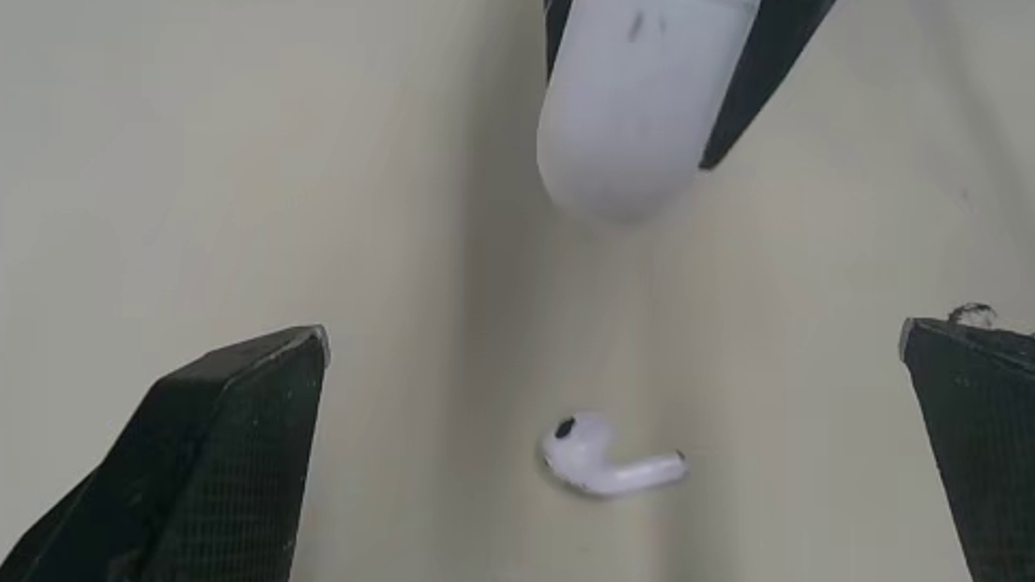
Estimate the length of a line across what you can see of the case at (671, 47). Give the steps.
True span ≈ 1.9 cm
Edges: (571, 11), (732, 70)
Span in the image = √((732 - 571)² + (70 - 11)²) = 171 px
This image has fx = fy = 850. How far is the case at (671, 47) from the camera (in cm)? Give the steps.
Distance = focal length × true span / span in the image = 850 × 1.9 / 171 = 9.4 cm
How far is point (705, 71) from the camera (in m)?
0.091
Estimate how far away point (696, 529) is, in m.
0.174
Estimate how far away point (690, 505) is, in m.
0.177
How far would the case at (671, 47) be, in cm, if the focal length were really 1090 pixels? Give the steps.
Distance = focal length × true span / span in the image = 1090 × 1.9 / 171 = 12.1 cm
